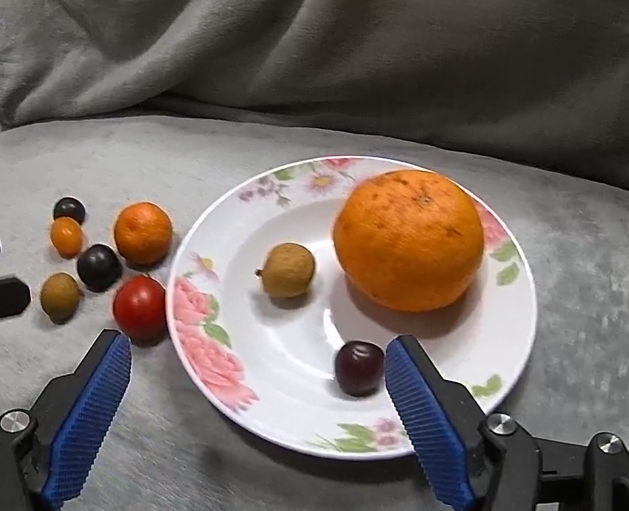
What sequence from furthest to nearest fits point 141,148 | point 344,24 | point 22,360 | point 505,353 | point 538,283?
point 141,148
point 344,24
point 538,283
point 22,360
point 505,353

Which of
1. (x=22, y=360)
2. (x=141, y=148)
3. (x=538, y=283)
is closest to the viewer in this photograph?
(x=22, y=360)

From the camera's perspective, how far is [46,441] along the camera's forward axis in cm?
6.2

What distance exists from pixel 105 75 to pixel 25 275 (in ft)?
0.741

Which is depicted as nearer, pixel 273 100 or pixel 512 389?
pixel 512 389

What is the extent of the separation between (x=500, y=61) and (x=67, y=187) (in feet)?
1.148

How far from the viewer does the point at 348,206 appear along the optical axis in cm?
19.4

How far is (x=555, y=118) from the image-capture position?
0.868 ft

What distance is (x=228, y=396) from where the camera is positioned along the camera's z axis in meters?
0.155

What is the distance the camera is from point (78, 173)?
308 millimetres

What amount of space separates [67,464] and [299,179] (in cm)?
20.9

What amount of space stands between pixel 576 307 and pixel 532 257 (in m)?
0.043

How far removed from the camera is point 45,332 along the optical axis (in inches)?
8.03

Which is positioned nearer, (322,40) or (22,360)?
(22,360)

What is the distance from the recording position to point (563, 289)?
21.6cm

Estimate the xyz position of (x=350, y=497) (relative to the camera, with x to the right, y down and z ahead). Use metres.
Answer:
(0.018, 0.098, 0.149)

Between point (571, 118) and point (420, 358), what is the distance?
26.1cm

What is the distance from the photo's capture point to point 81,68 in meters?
0.348

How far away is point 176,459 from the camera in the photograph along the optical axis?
0.523ft

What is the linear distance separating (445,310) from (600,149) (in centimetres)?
20.0

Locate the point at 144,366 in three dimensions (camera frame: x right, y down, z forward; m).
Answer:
(-0.085, 0.058, 0.193)

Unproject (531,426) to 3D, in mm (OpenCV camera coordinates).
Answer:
(103, 79, 164)

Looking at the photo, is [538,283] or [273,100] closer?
[538,283]
